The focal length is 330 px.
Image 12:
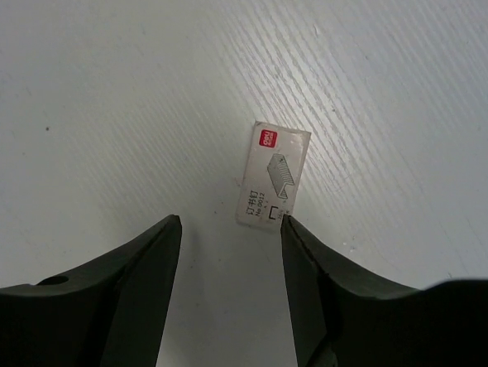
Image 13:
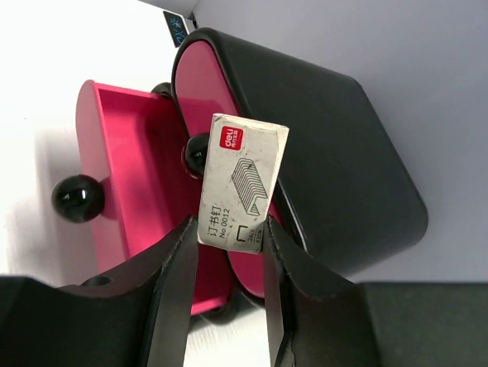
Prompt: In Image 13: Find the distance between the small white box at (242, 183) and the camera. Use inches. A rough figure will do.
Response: 5

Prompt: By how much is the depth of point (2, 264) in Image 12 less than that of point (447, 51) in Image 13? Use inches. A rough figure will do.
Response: 3

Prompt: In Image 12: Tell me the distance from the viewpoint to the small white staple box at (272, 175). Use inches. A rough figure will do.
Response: 7

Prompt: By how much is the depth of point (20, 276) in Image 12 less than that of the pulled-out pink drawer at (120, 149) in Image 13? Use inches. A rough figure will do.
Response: 2

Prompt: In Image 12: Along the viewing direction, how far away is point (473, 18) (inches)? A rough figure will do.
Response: 7

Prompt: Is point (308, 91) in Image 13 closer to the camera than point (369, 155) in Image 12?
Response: No.

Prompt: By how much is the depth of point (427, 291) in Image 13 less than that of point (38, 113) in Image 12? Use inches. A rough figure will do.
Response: 6

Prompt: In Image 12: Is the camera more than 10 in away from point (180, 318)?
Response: No.

